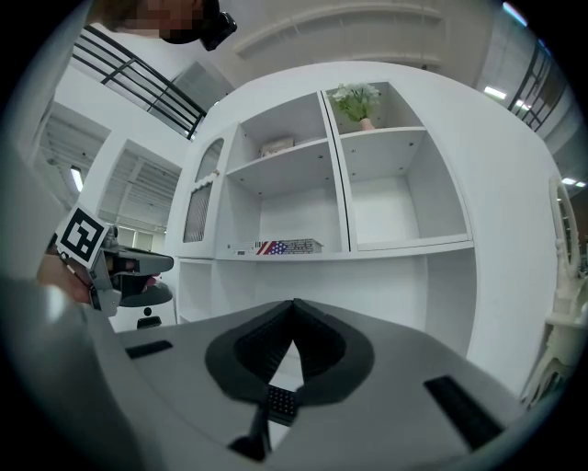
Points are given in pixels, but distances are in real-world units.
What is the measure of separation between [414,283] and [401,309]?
0.331ft

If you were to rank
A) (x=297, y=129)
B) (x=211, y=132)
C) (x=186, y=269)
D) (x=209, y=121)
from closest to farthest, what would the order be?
(x=186, y=269) → (x=297, y=129) → (x=211, y=132) → (x=209, y=121)

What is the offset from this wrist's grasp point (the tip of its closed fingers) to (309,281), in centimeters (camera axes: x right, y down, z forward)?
(6.7, 13.0, 40.5)

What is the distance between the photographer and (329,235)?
0.524 metres

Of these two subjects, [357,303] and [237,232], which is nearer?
[357,303]

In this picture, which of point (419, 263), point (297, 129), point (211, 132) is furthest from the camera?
point (211, 132)

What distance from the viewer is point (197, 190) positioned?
535 millimetres

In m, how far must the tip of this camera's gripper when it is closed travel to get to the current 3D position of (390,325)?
0.077

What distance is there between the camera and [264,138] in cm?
63.7

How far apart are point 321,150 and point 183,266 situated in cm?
70.9

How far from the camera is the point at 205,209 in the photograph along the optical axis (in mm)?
477

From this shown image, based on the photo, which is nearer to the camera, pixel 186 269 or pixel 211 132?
pixel 186 269

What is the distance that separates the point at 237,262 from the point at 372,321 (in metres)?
0.506

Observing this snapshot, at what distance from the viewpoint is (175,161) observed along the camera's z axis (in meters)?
1.250

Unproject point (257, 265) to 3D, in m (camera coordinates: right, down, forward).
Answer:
(-0.161, 0.141, 0.607)

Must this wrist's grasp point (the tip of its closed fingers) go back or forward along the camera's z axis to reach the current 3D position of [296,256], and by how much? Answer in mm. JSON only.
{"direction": "forward", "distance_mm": 207}

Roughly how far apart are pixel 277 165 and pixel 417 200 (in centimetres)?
50.6

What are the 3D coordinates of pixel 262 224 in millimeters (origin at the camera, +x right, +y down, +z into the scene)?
(-149, -49, 656)

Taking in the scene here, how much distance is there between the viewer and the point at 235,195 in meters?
0.520

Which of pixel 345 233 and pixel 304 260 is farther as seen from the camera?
pixel 304 260

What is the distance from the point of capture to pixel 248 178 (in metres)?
0.504

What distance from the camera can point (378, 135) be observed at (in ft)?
0.964

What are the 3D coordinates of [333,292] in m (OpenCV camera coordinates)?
(0.148, 0.214, 0.471)

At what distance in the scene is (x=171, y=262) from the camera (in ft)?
0.599

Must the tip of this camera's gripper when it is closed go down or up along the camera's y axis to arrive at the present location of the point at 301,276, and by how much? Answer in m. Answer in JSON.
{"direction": "down", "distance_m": 0.112}

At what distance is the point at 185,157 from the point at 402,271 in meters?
2.282

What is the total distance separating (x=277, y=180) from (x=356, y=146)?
311mm
